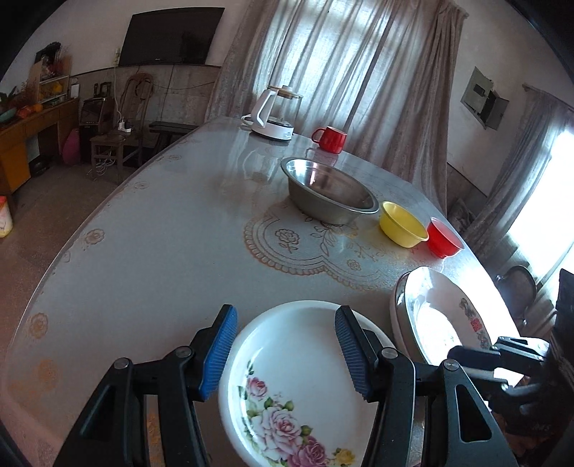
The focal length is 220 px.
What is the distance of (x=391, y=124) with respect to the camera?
1.50 meters

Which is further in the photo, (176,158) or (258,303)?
(176,158)

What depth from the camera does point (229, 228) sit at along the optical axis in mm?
253

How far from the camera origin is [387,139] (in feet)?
5.20

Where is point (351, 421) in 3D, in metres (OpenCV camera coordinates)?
(0.050, 0.130, 0.126)

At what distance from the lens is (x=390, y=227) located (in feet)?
1.18

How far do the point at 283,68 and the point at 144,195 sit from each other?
1.74m

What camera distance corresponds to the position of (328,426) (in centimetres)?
12.1

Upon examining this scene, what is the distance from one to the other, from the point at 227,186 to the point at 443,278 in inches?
14.16

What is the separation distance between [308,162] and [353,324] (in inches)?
13.26

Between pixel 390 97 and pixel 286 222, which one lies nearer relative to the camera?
pixel 286 222

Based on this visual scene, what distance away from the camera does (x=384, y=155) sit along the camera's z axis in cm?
166.8

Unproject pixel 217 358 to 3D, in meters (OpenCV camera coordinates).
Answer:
(-0.028, 0.045, 0.081)

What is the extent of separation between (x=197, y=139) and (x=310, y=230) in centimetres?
37.3

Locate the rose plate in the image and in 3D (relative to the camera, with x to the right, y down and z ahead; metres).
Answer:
(297,380), at (0.009, 0.096, 0.143)

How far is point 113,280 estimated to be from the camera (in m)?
0.15

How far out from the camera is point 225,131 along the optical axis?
1.822ft

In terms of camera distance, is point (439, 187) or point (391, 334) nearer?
point (391, 334)
